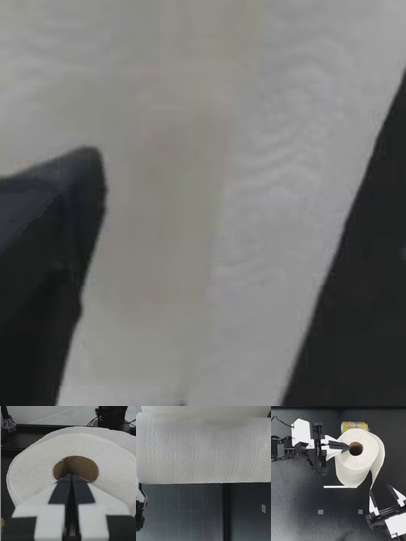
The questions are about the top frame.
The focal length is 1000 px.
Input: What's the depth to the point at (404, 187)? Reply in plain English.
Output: In camera coordinates, the point at (404, 187) has a depth of 47.8 centimetres.
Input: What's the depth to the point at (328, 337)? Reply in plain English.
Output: In camera coordinates, the point at (328, 337) has a depth of 40.9 centimetres.
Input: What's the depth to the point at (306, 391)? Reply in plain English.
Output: In camera coordinates, the point at (306, 391) has a depth of 39.0 centimetres.
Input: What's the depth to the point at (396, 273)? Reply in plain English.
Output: In camera coordinates, the point at (396, 273) has a depth of 44.0 centimetres.
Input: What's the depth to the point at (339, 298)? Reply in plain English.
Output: In camera coordinates, the point at (339, 298) has a depth of 42.5 centimetres.
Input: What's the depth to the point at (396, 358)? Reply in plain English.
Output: In camera coordinates, the point at (396, 358) has a depth of 40.7 centimetres.
